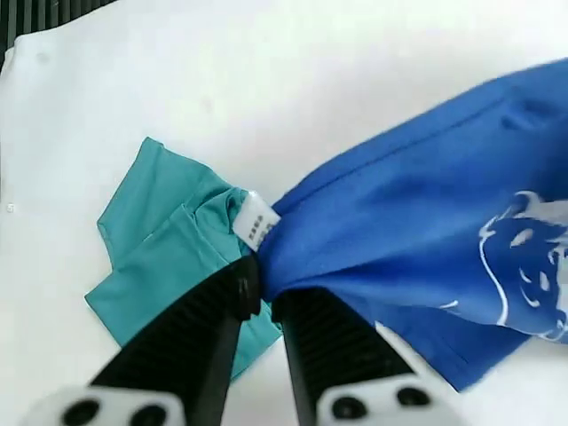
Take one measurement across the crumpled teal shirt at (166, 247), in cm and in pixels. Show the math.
Physical size ≈ 17.7 cm
Edges: (115, 338), (210, 170)
Size in the image = √((210 − 115)² + (338 − 170)²) = 193 px
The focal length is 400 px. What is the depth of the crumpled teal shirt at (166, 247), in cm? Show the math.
Depth = focal length × physical size ÷ size in the image = 400 × 17.7 ÷ 193 = 36.7 cm
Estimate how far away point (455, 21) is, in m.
0.320
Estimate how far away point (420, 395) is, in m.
0.076
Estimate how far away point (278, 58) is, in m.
0.365
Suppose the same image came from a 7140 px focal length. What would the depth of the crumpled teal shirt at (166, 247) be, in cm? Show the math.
Depth = focal length × physical size ÷ size in the image = 7140 × 17.7 ÷ 193 = 654.8 cm
